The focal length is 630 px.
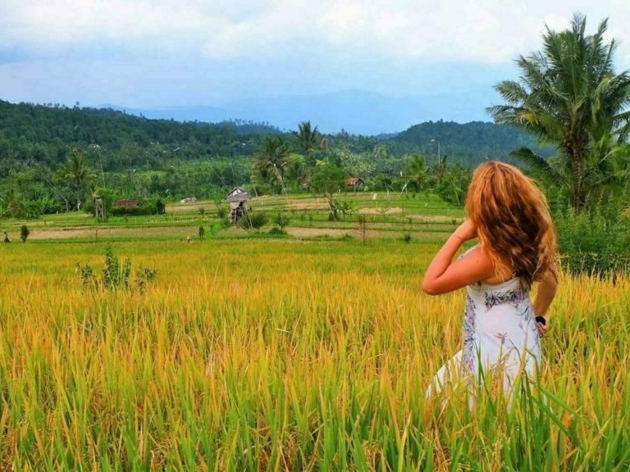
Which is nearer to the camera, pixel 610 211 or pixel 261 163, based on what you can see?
pixel 610 211

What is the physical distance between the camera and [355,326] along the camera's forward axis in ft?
11.3

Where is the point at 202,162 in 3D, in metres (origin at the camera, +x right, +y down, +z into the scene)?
(-14.24, -9.26, 78.37)

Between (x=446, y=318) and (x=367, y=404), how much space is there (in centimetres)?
180

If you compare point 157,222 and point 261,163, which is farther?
point 261,163

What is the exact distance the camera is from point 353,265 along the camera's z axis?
12.6 metres

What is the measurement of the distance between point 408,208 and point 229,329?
34600mm

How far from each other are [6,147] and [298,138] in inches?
1236

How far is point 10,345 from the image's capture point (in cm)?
283

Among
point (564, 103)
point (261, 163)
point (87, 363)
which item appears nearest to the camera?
point (87, 363)

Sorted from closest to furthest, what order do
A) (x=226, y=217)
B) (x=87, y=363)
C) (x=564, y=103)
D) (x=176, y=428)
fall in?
(x=176, y=428) < (x=87, y=363) < (x=564, y=103) < (x=226, y=217)

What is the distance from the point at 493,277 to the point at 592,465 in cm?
68

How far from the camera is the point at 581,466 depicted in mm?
1436

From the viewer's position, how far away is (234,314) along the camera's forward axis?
3748 millimetres

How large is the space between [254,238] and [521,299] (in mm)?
22323

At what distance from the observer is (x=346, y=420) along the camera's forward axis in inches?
69.7

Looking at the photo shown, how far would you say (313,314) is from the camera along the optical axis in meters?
3.48

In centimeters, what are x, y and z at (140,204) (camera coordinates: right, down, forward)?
(-1141, -207, 4044)

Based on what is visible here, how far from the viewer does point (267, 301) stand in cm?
406

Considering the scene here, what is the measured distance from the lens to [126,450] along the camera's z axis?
66.1 inches

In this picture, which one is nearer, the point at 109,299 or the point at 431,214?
the point at 109,299

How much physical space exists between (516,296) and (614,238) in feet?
28.5

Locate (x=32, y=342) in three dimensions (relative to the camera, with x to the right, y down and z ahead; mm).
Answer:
(-1221, 463, 2643)
